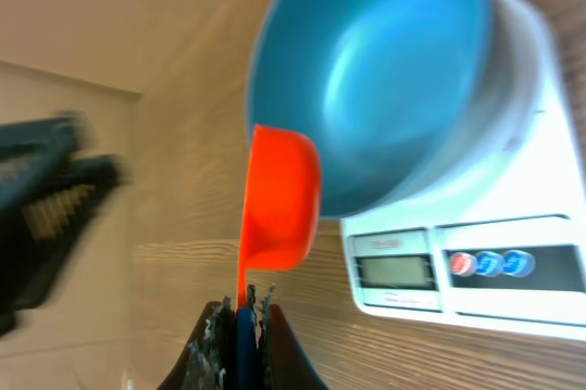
(1) If one sentence says the display is not left of centre and another says the display is not right of centre, which sentence is correct, the second or the first?
(A) the second
(B) the first
Solution: (B)
(2) If a spotlight crossed the photo starting at the right edge, would it light the display before or after lighting the centre?
(A) after
(B) before
Solution: (B)
